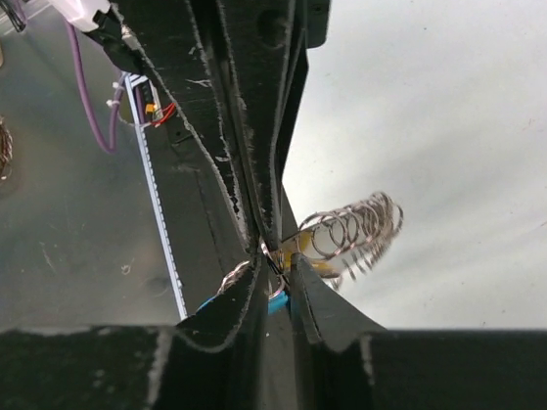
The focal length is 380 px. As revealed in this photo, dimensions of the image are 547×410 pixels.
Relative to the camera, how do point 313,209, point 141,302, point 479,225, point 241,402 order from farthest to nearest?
point 141,302
point 313,209
point 479,225
point 241,402

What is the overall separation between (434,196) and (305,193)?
0.137 m

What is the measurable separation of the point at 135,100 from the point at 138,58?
0.444 feet

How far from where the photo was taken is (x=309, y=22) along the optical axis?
141 millimetres

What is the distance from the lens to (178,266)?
0.467 meters

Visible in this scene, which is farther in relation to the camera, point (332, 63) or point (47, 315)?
point (47, 315)

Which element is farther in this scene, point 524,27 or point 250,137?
point 524,27

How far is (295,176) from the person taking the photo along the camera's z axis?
17.37 inches

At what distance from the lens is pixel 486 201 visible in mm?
365

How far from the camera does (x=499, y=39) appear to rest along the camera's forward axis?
1.290 feet

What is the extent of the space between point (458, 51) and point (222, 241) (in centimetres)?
33.4

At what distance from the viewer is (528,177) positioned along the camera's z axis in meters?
0.357

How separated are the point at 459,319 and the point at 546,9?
12.79 inches

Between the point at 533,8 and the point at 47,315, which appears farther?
the point at 47,315

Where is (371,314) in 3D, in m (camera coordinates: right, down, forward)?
(0.099, 0.111, 0.381)

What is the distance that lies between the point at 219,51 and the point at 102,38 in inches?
14.29

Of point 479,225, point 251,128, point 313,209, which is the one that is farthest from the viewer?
point 313,209

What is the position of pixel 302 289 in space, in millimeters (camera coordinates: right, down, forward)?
(8, 23, 103)

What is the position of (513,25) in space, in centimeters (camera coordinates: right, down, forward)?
(24.9, -18.6, 39.1)

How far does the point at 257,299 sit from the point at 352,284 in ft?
1.023

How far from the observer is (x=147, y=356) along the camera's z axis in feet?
0.109

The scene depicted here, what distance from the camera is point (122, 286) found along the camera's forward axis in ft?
1.602

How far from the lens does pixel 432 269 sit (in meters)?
0.370
